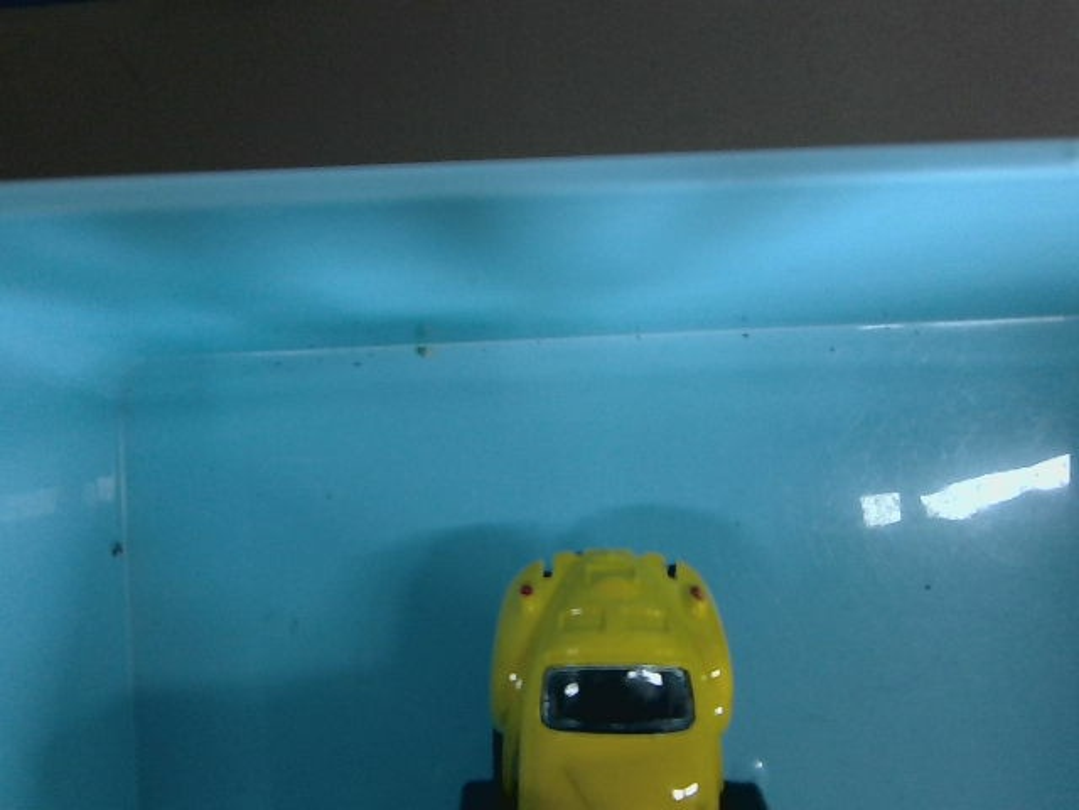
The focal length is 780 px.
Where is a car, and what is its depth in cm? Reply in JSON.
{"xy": [612, 679], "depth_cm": 13.6}
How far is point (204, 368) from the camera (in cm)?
19.4
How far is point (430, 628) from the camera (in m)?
0.193
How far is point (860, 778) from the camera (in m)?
0.194
